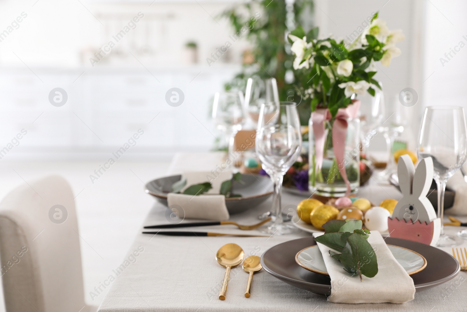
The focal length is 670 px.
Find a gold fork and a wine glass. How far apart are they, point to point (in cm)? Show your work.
Gold fork: pixel (210, 224), depth ≈ 112.5 cm
Wine glass: pixel (278, 151), depth ≈ 107.2 cm
Difference in the image plane ≈ 16.4 cm
Depth difference = 112.5 - 107.2 = 5.3 cm
Straight-line distance = √(difference in the image plane² + depth difference²) = √(16.4² + 5.3²) = 17.2 cm
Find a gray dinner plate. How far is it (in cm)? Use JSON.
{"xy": [322, 283], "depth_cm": 85.8}
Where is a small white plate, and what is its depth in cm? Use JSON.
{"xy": [399, 253], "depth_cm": 91.4}
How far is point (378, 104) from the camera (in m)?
1.436
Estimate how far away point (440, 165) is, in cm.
101.2
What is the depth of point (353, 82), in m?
1.144
